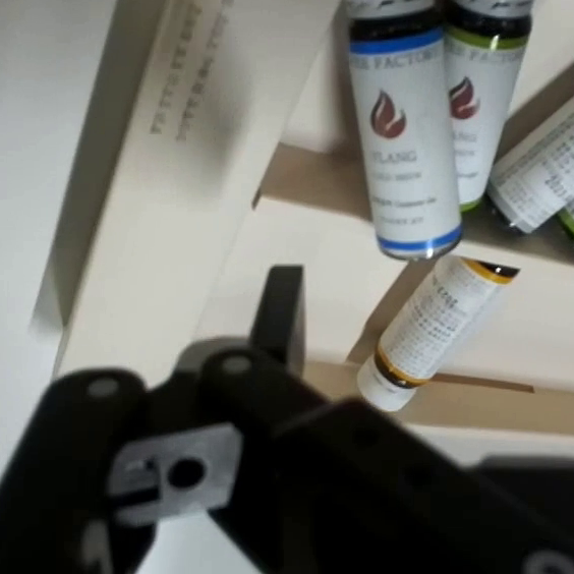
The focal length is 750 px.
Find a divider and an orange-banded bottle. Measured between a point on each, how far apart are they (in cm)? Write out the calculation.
Divider: at (314, 177), depth ≈ 21.9 cm
Orange-banded bottle: at (437, 320), depth ≈ 25.6 cm
Offset across the image ≈ 6.1 cm
Depth offset = 25.6 − 21.9 = 3.7 cm
Total distance = √(offset across the image² + depth offset²) = √(6.1² + 3.7²) = 7.1 cm
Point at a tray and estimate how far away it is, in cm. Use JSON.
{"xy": [152, 177], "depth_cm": 18.7}
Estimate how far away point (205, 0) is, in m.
0.160
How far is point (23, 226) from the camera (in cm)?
22.1
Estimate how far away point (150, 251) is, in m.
0.203
